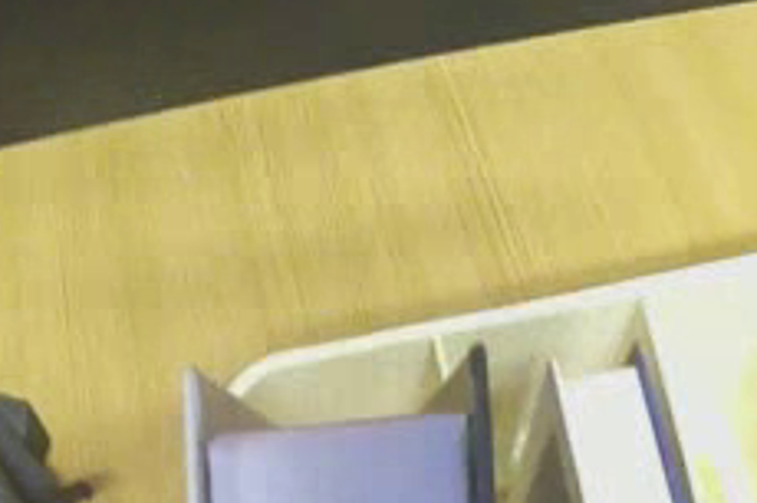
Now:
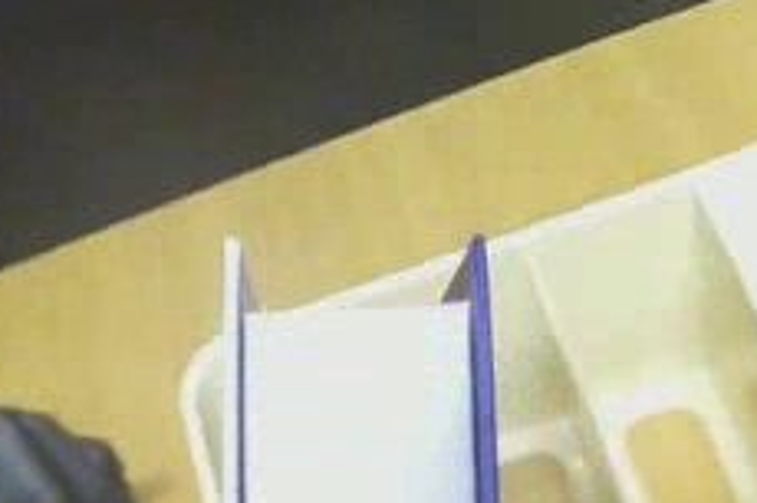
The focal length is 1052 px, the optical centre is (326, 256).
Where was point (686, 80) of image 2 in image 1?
[709, 82]
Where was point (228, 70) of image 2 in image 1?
out of view
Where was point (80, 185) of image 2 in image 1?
[26, 96]
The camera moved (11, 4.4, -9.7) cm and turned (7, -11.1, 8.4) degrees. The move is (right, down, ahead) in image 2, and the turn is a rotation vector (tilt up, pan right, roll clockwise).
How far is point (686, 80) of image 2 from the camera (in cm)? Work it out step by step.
Match in image 1: (709, 82)
Lens distortion: too large to triangulate
Estimated depth ≈ 73.2 cm
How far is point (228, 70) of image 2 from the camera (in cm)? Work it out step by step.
Match in image 1: out of view, so can't triangulate
Estimated depth ≈ 68.5 cm
